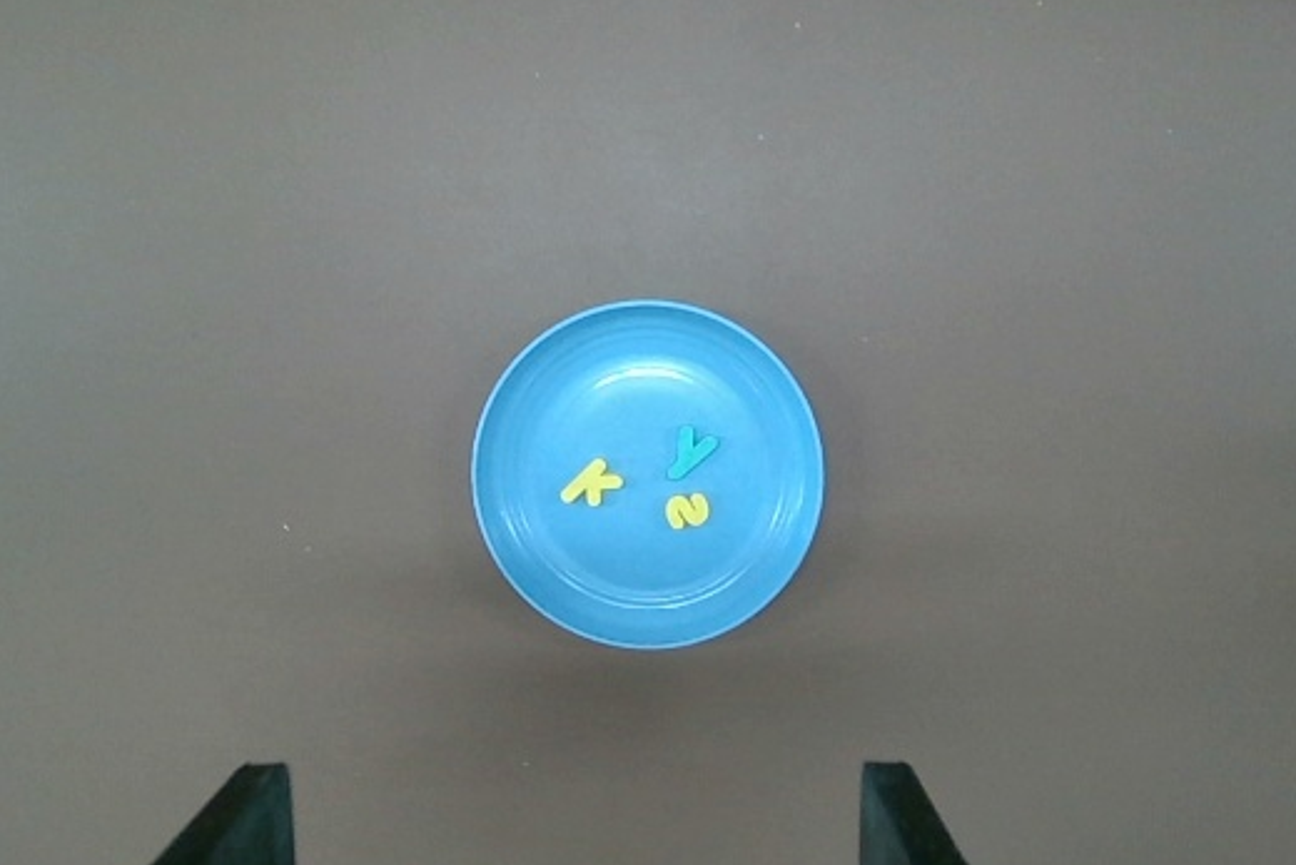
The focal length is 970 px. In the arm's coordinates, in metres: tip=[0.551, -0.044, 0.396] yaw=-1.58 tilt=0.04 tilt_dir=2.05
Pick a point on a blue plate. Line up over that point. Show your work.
Blue plate: pixel (646, 452)
Spot straight below the gripper: (650, 453)
Gap right in the picture ≈ -0.002 m
Gap up in the picture ≈ 0.001 m
Picture right, in the arm's axes = (cos(yaw), sin(yaw)) = (cos(-1.58), sin(-1.58)) = (-0.009, -1.000)
Picture up, in the arm's axes = (-sin(yaw), cos(yaw)) = (1.000, -0.009)
Move = gap right × picture right + gap up × picture up = -0.002 × (-0.009, -1.000) + 0.001 × (1.000, -0.009) = (0.001, 0.002) m
Goal = tip + move = (0.551, -0.044) + (0.001, 0.002) = (0.552, -0.042) m
Distance to move = √(0.001² + 0.002²) = 0.002 m
Lined up already (within 0.02 m)? 0.002 < 0.02, so yes
